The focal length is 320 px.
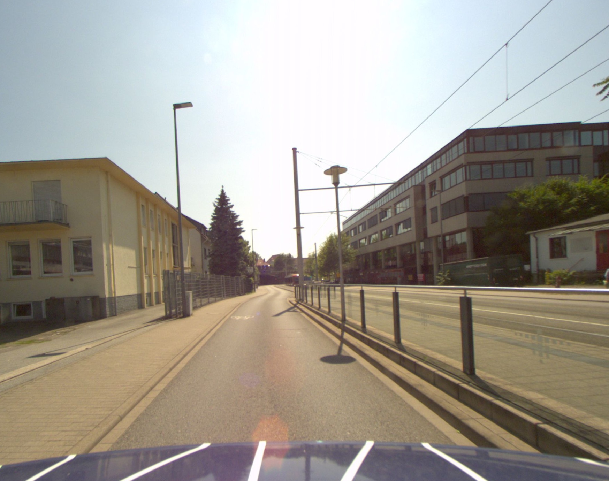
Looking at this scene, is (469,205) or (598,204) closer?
(598,204)

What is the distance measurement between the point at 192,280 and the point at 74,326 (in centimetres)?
577

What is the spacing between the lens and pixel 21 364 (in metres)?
5.98

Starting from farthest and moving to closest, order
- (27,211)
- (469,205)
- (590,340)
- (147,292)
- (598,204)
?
(469,205) → (598,204) → (147,292) → (27,211) → (590,340)

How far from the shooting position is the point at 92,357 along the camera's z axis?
6.22 metres

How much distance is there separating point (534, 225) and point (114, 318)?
35.1 m

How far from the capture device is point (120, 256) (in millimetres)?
15538

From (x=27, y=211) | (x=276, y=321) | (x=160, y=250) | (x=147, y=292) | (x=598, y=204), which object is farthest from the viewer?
(x=598, y=204)

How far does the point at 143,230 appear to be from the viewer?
19014 millimetres

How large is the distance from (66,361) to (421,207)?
169 ft

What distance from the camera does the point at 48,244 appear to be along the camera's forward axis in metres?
13.6

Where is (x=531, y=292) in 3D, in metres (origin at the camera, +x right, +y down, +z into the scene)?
(14.12, 3.46, 21.86)

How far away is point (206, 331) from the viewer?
380 inches

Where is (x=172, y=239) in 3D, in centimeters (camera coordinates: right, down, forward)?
(-1085, -12, 2501)

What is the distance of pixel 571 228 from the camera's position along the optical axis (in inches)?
1028

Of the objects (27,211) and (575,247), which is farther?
(575,247)

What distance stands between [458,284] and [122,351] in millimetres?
29489

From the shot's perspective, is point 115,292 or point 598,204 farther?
point 598,204

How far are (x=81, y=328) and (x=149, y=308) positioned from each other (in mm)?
6815

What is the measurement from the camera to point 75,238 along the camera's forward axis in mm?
13674

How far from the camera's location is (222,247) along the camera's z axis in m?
35.9

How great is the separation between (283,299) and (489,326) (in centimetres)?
1881

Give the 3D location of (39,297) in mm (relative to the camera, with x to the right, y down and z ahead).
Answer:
(-12396, 2570, 13129)
